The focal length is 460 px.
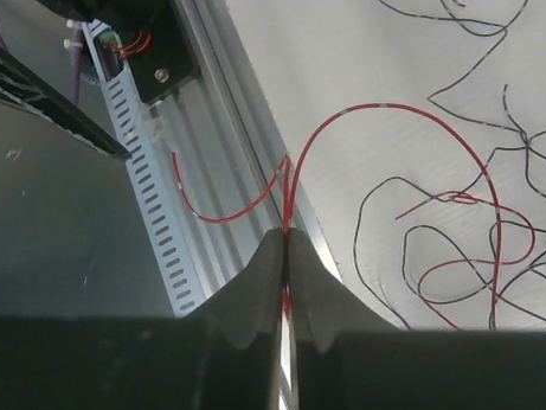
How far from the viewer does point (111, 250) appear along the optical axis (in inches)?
19.32

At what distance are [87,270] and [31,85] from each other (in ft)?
1.355

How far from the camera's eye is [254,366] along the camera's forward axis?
47 mm

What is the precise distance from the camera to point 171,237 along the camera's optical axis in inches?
17.90

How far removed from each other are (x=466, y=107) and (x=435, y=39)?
5.9cm

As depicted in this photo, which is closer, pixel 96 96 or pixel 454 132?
pixel 454 132

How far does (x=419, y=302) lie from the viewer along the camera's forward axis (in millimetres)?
349

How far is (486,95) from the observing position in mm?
332

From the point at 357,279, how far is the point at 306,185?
0.089 meters

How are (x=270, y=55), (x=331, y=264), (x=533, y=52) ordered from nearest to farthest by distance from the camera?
(x=533, y=52)
(x=331, y=264)
(x=270, y=55)

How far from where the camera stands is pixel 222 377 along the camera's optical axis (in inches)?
1.75

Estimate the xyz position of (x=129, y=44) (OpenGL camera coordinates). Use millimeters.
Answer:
(-144, 163, -469)

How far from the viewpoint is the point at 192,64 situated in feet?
1.443

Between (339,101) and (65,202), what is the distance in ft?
1.090

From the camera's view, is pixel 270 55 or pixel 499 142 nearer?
pixel 499 142

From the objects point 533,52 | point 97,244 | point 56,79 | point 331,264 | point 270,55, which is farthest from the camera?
point 56,79

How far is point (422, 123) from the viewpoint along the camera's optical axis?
0.352m

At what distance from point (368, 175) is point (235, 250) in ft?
0.457

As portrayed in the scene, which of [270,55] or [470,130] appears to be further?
[270,55]

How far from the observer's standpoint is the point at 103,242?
497mm

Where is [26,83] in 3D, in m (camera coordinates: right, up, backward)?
(-0.068, 0.034, -0.129)

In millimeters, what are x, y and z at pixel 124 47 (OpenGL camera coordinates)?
(-151, 162, -474)

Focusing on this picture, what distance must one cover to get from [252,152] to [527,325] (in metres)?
0.257
